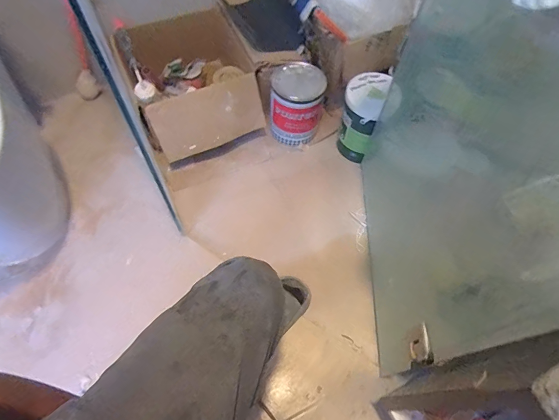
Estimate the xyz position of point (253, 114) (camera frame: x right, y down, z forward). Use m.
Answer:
(-0.083, -0.306, 1.160)

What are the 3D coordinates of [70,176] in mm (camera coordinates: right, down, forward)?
(-758, -122, 1319)

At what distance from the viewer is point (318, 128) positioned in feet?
4.079

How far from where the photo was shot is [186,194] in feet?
3.821

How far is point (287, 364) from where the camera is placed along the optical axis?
87.5cm

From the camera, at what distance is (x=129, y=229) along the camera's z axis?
1.037 metres

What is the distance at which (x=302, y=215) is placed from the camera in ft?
3.581

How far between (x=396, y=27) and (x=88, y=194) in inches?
40.99

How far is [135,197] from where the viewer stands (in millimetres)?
1062

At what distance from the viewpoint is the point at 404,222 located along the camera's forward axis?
992 millimetres

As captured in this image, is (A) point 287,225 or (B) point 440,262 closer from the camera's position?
(B) point 440,262

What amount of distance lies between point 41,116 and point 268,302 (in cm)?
115.7

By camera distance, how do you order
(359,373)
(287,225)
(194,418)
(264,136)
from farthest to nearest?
(264,136) → (287,225) → (359,373) → (194,418)

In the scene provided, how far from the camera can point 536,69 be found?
863 millimetres

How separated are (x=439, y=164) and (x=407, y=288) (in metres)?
0.339

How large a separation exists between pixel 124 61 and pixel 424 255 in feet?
3.484

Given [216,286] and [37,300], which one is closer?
[216,286]

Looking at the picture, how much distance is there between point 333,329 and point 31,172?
0.844 metres

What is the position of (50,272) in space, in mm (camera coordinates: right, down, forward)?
(-623, 171, 988)

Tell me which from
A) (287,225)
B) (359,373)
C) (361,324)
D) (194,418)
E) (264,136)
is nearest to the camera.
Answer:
(194,418)

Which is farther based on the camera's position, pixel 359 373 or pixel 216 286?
pixel 359 373

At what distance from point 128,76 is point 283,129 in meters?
0.486

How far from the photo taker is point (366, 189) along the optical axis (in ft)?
3.688
